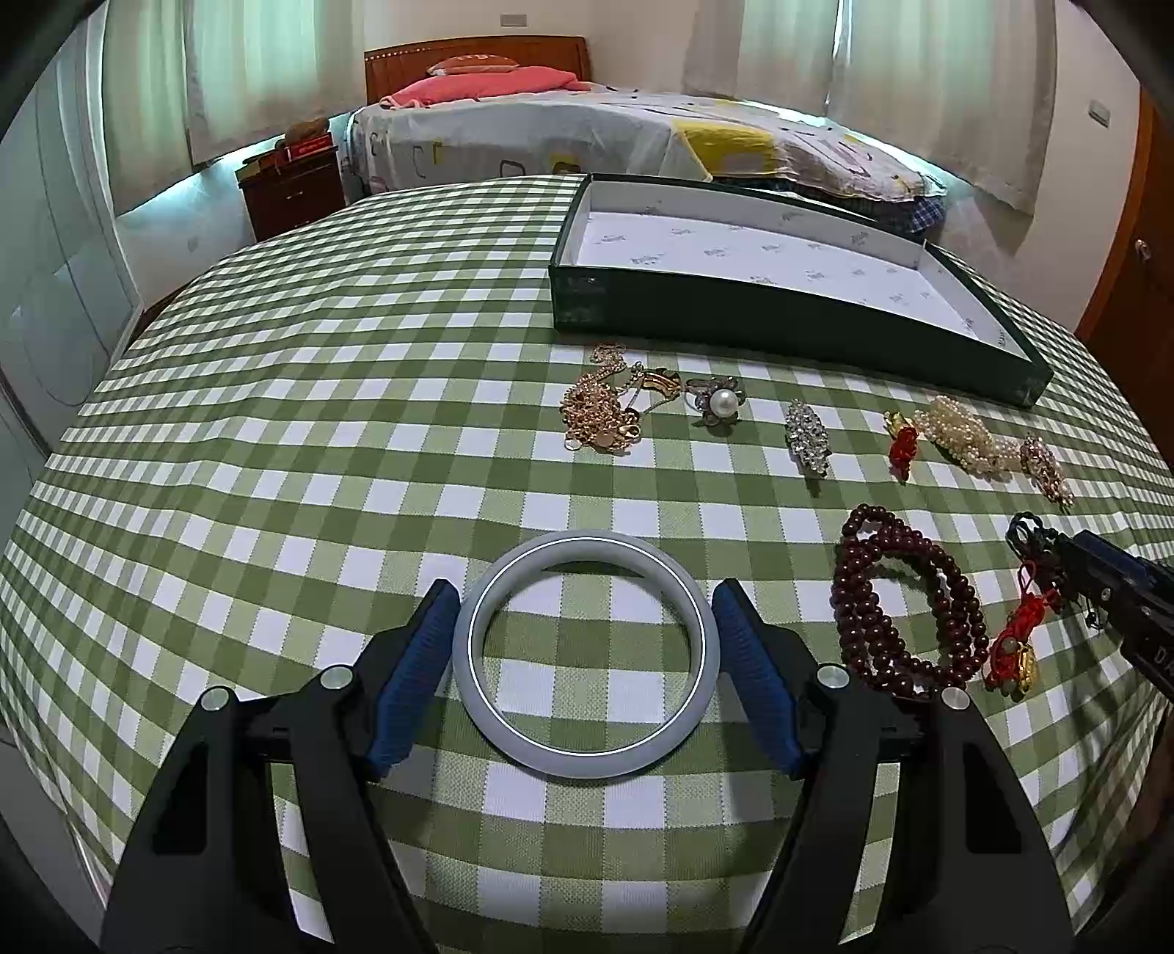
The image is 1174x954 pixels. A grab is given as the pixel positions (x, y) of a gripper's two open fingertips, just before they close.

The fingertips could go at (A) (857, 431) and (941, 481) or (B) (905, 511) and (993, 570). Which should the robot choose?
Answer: A

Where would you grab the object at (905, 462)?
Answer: [[868, 437], [930, 475]]

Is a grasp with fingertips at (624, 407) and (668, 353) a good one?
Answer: No

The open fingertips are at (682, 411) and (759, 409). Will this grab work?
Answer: Yes

